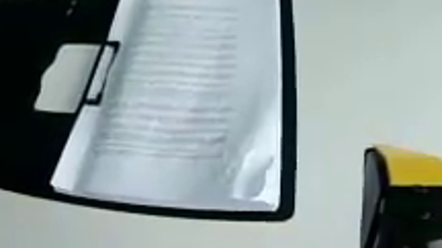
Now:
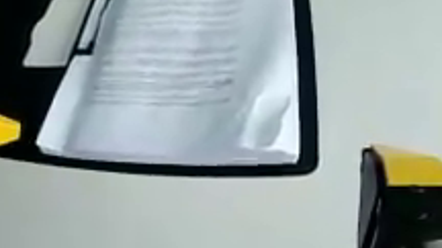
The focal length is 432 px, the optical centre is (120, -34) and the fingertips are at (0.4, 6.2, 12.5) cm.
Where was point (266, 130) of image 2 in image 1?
[252, 183]
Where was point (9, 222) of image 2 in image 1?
out of view
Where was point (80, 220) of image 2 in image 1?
out of view
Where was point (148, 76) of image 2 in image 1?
[151, 130]
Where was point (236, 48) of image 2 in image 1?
[229, 109]
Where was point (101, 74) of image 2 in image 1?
[108, 125]
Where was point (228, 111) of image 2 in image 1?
[220, 165]
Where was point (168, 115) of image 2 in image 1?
[169, 166]
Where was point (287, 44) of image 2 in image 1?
[274, 108]
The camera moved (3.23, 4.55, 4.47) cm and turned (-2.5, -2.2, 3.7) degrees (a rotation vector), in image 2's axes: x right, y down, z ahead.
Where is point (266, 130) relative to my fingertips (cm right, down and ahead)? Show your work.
Same point in image 1: (252, 183)
Lens distortion: too large to triangulate
Estimated depth ≈ 28.5 cm
Right of the camera ≈ 10.6 cm
Down from the camera ≈ 11.9 cm
From the fingertips = (right, down, depth) - fingertips = (10.6, 11.9, 28.5) - (0.4, 6.2, 12.5) = (10.2, 5.7, 16.0) cm
Would closing now pinch that exact spot? no
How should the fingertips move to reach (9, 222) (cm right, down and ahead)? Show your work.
Same point in image 1: out of view, so can't triangulate
Estimated depth ≈ 30.2 cm
Right of the camera ≈ -9.1 cm
Down from the camera ≈ 21.0 cm
From the fingertips = (right, down, depth) - fingertips = (-9.1, 21.0, 30.2) - (0.4, 6.2, 12.5) = (-9.5, 14.8, 17.7) cm
Would closing now pinch that exact spot? no
